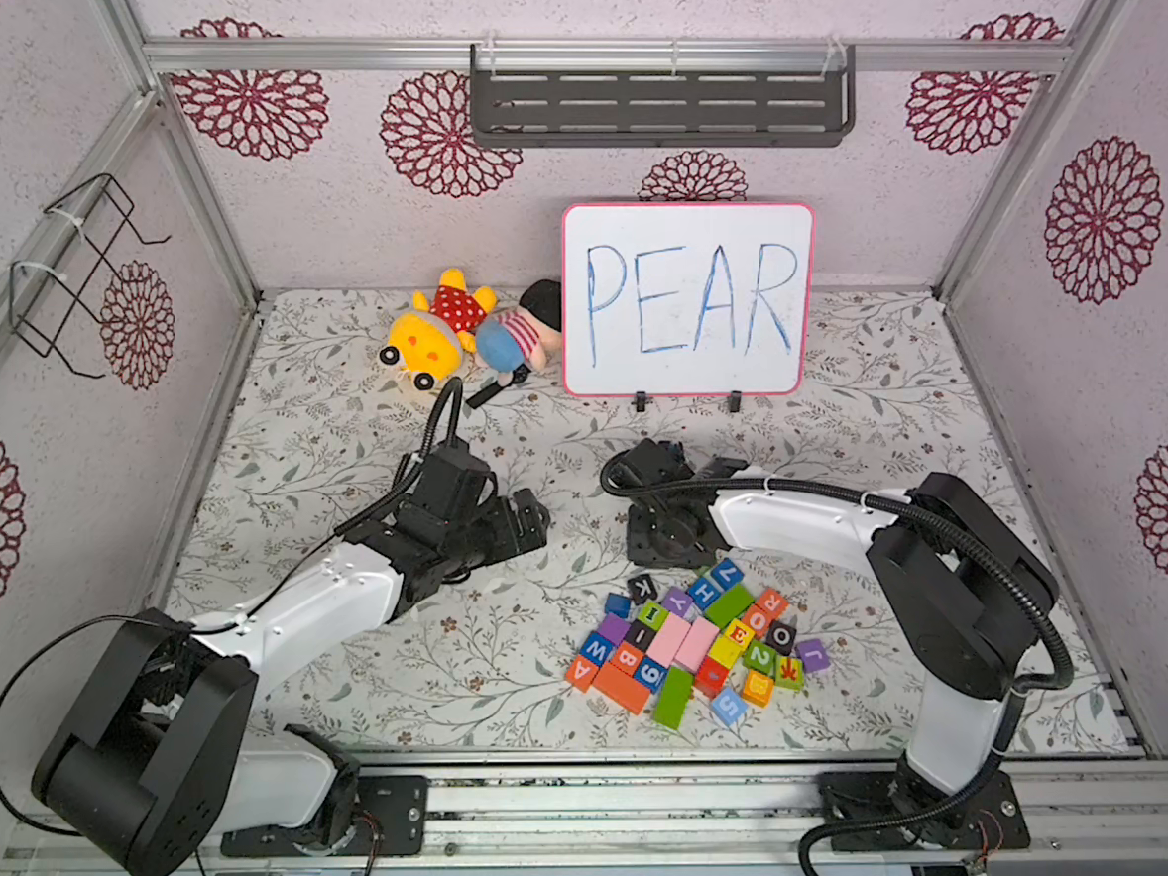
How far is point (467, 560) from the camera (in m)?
0.751
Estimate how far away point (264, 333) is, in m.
1.202
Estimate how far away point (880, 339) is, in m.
1.176
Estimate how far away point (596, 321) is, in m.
1.049
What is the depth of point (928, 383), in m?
1.125
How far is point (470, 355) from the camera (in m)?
1.140
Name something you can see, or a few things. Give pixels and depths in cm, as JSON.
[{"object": "orange A block", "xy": [580, 672], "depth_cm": 83.6}, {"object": "yellow E block", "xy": [728, 648], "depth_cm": 84.4}, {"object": "orange R block", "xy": [770, 604], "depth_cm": 88.8}, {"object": "long orange block", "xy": [617, 685], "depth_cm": 83.4}, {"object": "aluminium base rail", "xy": [1093, 812], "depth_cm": 77.1}, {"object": "pink rectangular block", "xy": [681, 642], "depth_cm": 85.8}]
